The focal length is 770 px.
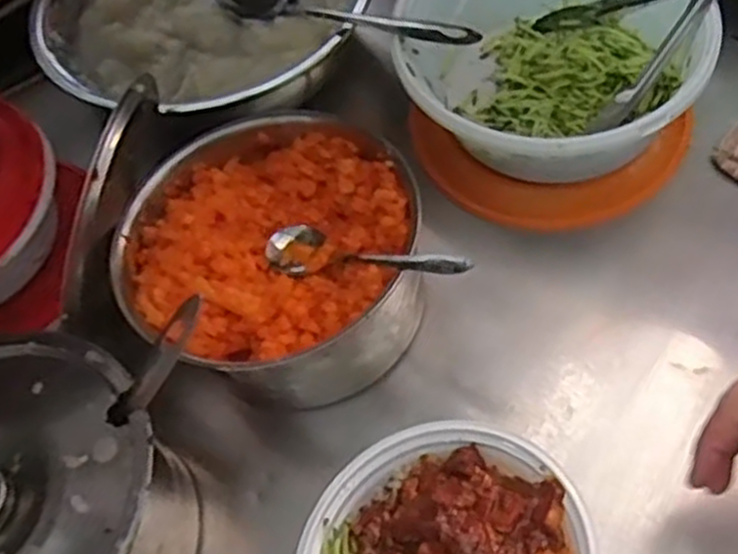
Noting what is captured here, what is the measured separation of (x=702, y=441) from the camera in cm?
34.1

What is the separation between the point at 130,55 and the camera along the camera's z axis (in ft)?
2.376

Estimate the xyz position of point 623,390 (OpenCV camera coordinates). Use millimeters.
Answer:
(177, 79, 519)

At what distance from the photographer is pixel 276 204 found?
0.584 metres

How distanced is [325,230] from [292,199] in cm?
3.8

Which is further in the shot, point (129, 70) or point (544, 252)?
point (129, 70)

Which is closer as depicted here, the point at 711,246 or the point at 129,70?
the point at 711,246

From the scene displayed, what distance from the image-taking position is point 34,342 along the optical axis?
1.678 feet

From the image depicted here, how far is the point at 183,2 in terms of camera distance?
750 millimetres

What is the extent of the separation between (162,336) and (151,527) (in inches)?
4.91

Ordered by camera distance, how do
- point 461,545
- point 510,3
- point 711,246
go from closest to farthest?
point 461,545 → point 711,246 → point 510,3

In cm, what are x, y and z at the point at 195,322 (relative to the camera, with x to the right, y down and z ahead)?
(-10.2, 2.8, 51.0)

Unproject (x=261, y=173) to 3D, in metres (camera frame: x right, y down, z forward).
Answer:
(-0.074, -0.075, 0.593)

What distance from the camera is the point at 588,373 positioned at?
20.87 inches

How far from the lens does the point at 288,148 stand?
23.22 inches

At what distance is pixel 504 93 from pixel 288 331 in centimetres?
26.8

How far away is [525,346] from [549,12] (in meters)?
0.327

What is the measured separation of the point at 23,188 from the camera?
55.5cm

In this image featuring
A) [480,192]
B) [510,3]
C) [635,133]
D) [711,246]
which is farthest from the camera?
[510,3]

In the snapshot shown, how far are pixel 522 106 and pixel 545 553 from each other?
0.345 meters

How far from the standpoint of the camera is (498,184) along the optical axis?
0.615 meters

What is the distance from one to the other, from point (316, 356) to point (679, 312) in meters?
0.262

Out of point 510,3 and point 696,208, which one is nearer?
point 696,208
